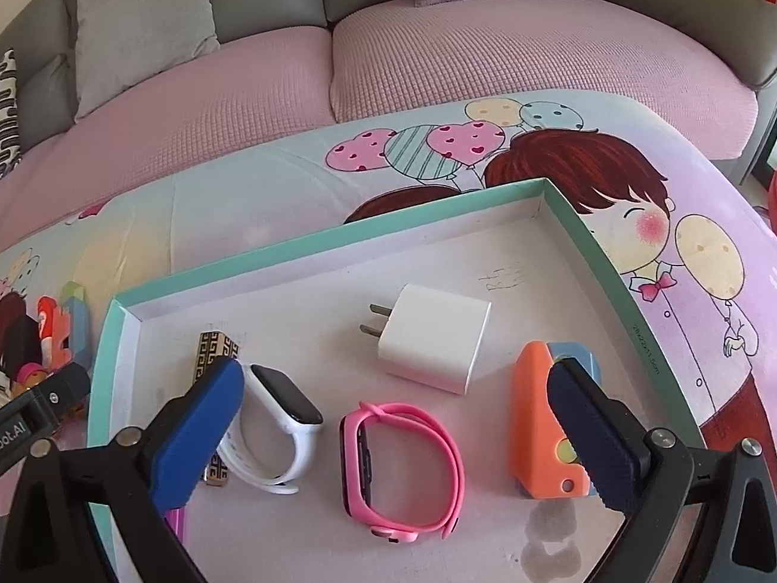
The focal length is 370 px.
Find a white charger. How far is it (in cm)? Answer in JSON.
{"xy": [430, 338], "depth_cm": 15.4}
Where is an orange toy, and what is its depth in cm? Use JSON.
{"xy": [539, 448], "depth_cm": 12.0}
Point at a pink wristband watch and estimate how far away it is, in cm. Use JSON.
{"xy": [404, 416], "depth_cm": 15.0}
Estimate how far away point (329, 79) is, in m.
0.51
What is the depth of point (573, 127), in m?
0.28
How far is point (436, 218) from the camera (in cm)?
20.8
